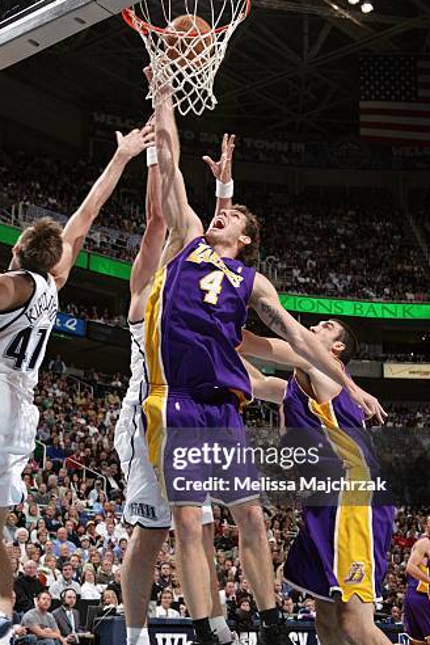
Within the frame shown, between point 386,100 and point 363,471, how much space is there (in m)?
24.5

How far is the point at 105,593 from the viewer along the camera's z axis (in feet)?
38.1

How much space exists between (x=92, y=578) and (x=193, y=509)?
338 inches

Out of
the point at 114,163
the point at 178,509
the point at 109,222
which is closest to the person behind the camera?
the point at 178,509

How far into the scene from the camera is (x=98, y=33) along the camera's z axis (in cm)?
2830

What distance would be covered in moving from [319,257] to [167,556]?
2138cm

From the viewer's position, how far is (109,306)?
3058cm

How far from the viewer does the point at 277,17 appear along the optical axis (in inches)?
1133

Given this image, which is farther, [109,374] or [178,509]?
[109,374]

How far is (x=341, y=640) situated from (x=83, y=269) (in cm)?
2277

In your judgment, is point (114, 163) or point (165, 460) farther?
point (114, 163)

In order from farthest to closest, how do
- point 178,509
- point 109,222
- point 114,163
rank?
point 109,222
point 114,163
point 178,509

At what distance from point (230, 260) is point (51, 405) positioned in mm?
16905

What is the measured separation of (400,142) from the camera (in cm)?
2760

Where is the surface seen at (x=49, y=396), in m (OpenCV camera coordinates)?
(-3.86, 1.72, 21.90)

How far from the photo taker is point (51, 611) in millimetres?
10979

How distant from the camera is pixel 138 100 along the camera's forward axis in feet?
109

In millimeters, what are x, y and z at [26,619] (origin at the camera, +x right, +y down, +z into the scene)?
(-2045, 3228, 10208)

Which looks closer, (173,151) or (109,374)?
(173,151)

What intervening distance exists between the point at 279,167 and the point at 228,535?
21.9m

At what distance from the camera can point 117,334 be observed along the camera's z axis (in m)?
27.4

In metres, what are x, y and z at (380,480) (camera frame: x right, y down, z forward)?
(0.89, 0.85, 5.03)

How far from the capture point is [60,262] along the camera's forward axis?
530 cm
